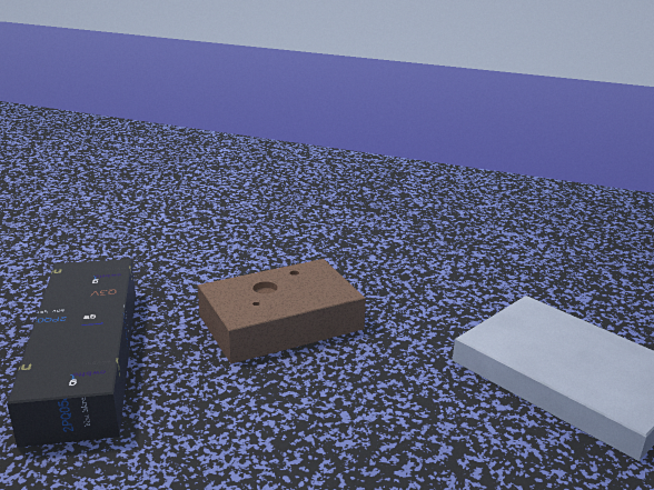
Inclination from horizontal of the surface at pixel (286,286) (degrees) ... 0°
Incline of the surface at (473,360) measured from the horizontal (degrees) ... 90°
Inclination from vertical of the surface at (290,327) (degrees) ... 0°
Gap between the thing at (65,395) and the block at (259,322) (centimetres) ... 3.9 centimeters
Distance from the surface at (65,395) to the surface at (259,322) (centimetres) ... 10.8 centimeters
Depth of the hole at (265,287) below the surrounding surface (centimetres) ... 0.4 centimeters
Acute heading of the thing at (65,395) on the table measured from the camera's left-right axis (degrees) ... 80°
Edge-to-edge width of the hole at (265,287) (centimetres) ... 1.5 centimeters
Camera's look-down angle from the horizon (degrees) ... 26°
